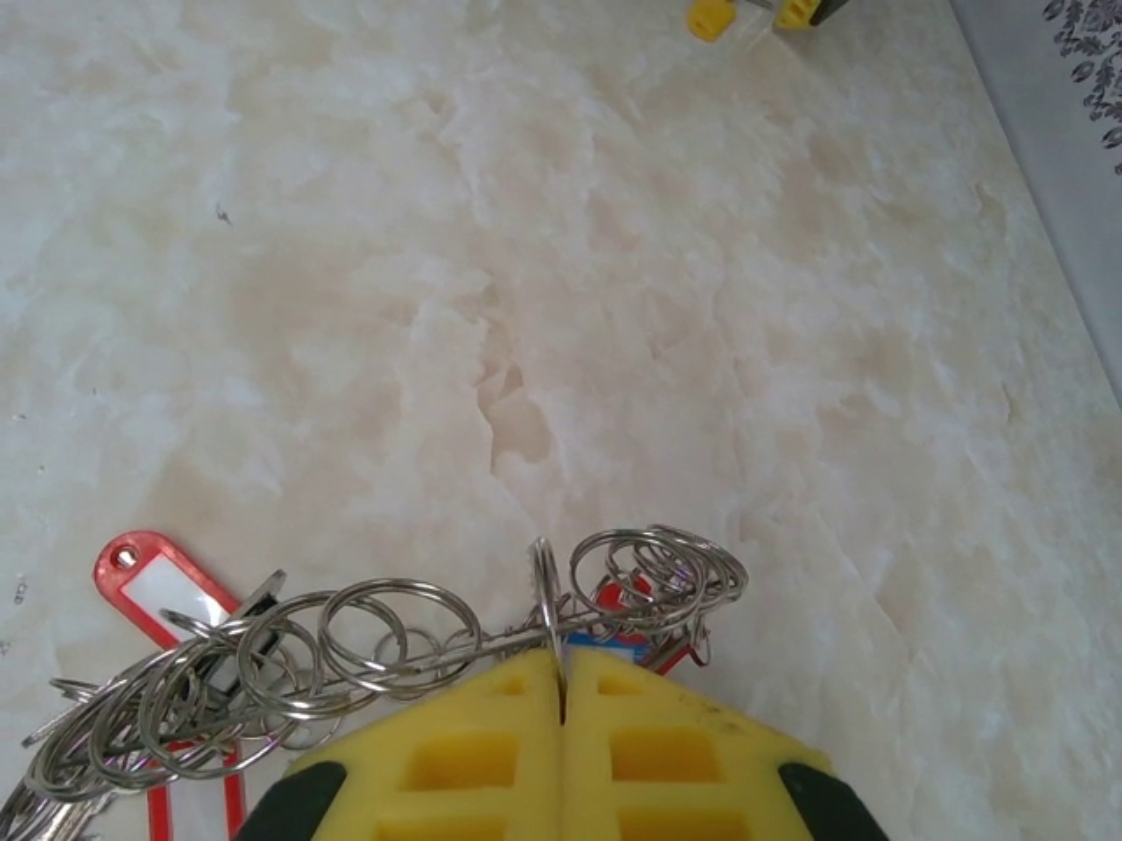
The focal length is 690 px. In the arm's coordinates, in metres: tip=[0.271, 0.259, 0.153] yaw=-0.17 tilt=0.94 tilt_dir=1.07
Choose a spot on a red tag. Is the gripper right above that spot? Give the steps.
Red tag: at (163, 587)
Where the gripper would land: (378, 713)
Offset right in the image ~ -0.066 m
Offset up in the image ~ 0.033 m
Image right, in the arm's axes = (cos(yaw), sin(yaw)) = (cos(-0.17), sin(-0.17)) = (0.986, -0.169)
Image up, in the arm's axes = (-sin(yaw), cos(yaw)) = (0.169, 0.986)
Move = offset right * image right + offset up * image up = -0.066 * (0.986, -0.169) + 0.033 * (0.169, 0.986) = (-0.059, 0.044) m
Goal = tip + move = (0.271, 0.259) + (-0.059, 0.044) = (0.212, 0.303) m
Distance to move = sqrt((-0.059)**2 + 0.044**2) = 0.074 m
Lined up (within 0.02 m)? 0.074 >= 0.02, so no
